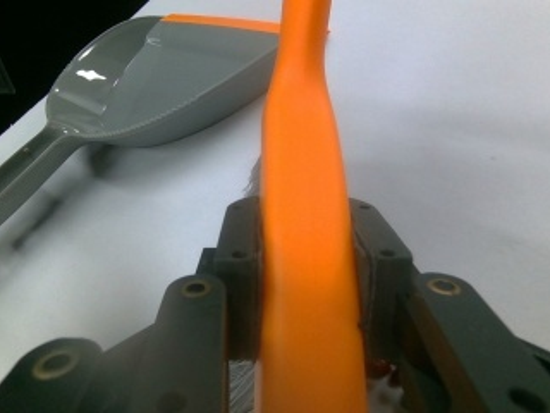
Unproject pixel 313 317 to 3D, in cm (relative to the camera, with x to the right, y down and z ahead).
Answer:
(0.8, 2.2, 7.6)

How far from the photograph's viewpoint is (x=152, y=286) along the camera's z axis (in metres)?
0.17

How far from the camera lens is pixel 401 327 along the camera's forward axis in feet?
0.24

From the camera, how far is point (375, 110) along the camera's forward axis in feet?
0.60

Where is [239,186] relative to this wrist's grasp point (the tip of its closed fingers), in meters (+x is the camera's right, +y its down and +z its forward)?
(-0.024, -0.016, 0.075)

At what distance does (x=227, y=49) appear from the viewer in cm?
26.0

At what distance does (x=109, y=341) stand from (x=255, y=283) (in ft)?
0.40

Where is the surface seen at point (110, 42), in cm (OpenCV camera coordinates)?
(-13.6, -13.6, 30.4)

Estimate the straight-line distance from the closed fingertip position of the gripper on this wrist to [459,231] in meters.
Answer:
0.06

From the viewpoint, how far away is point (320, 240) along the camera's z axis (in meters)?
0.08

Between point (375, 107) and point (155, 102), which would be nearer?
point (375, 107)

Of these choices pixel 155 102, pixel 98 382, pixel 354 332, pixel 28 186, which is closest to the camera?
pixel 98 382

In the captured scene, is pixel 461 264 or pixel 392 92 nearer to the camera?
pixel 461 264

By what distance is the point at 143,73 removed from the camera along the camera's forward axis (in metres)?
0.29

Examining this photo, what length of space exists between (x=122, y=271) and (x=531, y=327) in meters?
0.17

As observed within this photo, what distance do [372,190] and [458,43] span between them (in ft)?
0.31

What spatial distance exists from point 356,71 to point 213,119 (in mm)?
85

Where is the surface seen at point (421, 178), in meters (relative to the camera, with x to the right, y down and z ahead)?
(0.060, -0.012, 0.153)

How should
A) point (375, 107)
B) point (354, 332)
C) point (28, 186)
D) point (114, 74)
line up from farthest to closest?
1. point (114, 74)
2. point (28, 186)
3. point (375, 107)
4. point (354, 332)

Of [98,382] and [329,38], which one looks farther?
[329,38]

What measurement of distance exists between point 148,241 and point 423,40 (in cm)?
17.8

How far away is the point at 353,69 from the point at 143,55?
0.623ft

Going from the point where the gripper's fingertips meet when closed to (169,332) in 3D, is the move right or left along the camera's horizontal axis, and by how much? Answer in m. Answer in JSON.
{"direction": "left", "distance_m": 0.022}

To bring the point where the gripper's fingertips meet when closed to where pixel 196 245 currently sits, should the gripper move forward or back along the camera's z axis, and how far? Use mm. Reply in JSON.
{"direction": "forward", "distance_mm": 65}

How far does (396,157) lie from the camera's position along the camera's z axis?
163 millimetres

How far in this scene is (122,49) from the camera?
1.010 feet

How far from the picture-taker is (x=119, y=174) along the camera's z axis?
232 mm
